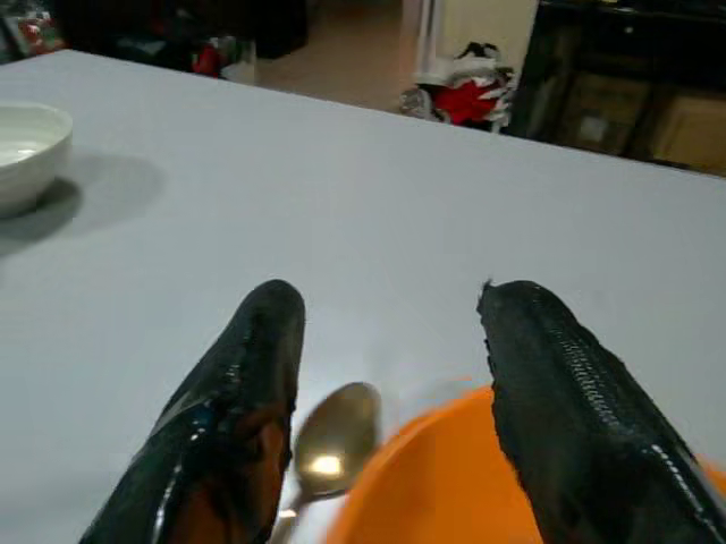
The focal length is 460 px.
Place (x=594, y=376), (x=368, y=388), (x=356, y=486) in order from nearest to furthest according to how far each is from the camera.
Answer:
(x=594, y=376) < (x=356, y=486) < (x=368, y=388)

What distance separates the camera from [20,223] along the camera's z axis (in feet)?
1.32

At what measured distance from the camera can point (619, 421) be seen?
0.195ft

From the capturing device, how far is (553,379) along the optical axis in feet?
0.22

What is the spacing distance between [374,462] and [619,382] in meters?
0.12

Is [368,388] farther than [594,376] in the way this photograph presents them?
Yes

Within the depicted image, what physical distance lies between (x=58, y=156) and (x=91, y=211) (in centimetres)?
5.2

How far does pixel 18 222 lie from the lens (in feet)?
1.32

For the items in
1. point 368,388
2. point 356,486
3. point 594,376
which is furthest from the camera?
point 368,388

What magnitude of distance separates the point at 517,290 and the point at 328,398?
18.4cm

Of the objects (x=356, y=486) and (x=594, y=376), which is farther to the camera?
(x=356, y=486)

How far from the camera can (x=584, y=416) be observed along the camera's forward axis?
0.06 m

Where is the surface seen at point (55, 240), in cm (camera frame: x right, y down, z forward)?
(-26.0, -2.4, 38.5)

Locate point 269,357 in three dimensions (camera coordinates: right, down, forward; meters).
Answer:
(-0.015, 0.013, 0.071)

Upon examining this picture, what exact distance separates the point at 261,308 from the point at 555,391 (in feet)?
0.16

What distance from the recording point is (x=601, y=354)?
0.07m

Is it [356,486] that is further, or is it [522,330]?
[356,486]

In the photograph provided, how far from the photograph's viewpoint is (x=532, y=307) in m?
0.08

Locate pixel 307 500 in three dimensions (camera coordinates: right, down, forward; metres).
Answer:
(-0.028, 0.113, 0.225)

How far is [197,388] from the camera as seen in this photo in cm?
6.5

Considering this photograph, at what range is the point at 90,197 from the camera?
43.7 centimetres

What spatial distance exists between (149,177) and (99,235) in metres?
0.10

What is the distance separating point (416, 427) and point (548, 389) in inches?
4.38
